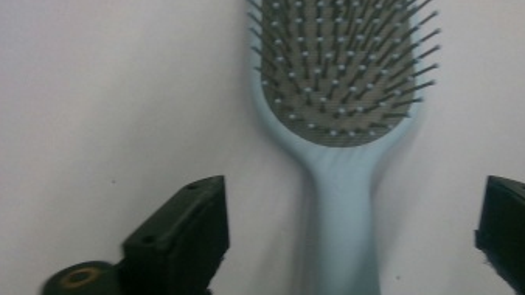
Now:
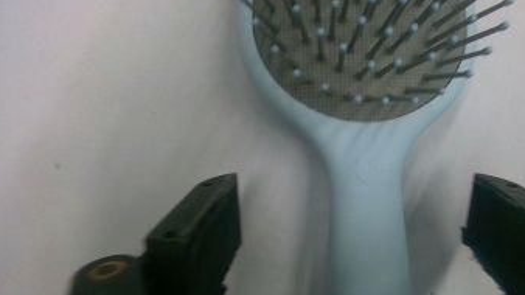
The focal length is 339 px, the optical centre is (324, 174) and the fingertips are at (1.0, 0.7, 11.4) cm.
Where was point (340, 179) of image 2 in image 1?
[323, 190]
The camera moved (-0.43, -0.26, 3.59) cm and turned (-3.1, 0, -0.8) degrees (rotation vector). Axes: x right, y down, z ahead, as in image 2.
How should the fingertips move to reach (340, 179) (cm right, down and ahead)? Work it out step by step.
In image 1: (323, 190)
Lens distortion: small
Without the rotation = (323, 190) rotated by (3.1, 0, 0.8) degrees = (323, 172)
Disparity in x = 323 − 340 = -17 px
Pixels from centre = 323 − 324 = -1 px
Depth = (focal length × move right − pixels from centre × move ahead) ÷ disparity = (339 × (-0.43) − (-1) × 3.59) ÷ (-17) = (-145.77 − (-3.59)) ÷ (-17) = -142.18 ÷ (-17) = 8.4 cm
Right of the camera = (x − centre x) × depth ÷ focal length = (340 − 324) × 8.4 ÷ 339 = 0.4 cm
Down from the camera = (y − centre y) × depth ÷ focal length = (179 − 174) × 8.4 ÷ 339 = 0.1 cm
From the fingertips = (right, down, depth) − fingertips = (0.4, 0.1, 8.4) − (1.0, 0.7, 11.4) = (-0.6, -0.6, -3.0) cm
If I closed now, would that point be between the fingertips? maybe
